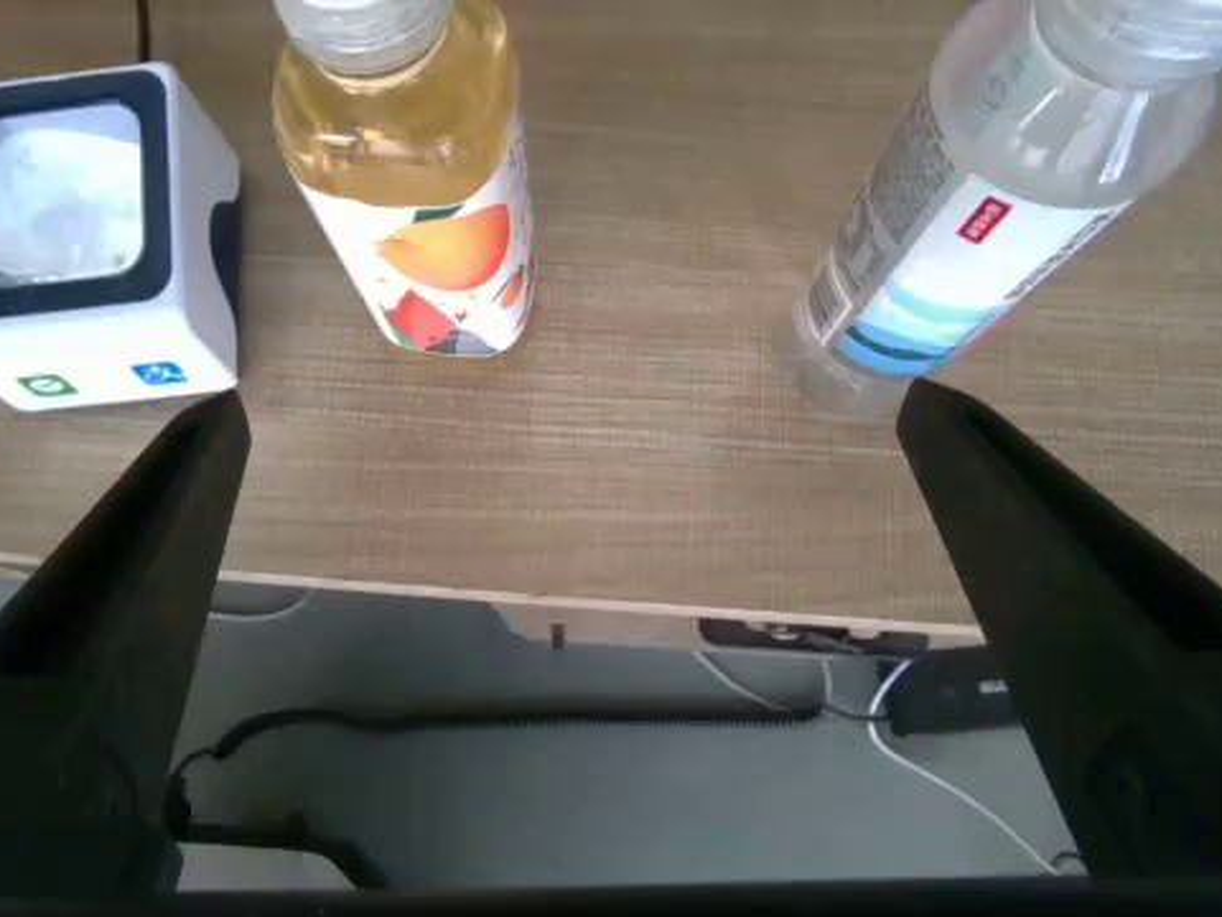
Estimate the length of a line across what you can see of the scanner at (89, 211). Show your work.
Physical size ≈ 12.4 cm
Opposite edges: (89, 75), (89, 406)
Size in pixels = 406 - 75 = 331 px
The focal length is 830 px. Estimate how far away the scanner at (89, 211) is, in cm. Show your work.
Distance = focal length · physical size / size in pixels = 830 · 12.4 / 331 = 31.1 cm
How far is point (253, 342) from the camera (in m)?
0.343
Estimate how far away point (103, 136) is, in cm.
30.4
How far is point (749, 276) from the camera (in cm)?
33.6
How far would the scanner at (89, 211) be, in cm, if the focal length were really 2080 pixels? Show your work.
Distance = focal length · physical size / size in pixels = 2080 · 12.4 / 331 = 77.9 cm
